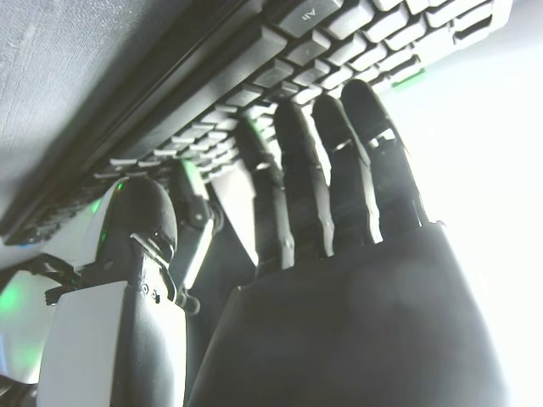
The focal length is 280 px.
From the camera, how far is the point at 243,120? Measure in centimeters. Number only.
16.2
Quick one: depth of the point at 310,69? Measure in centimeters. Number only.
13.7
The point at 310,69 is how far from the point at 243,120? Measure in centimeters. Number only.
4.7
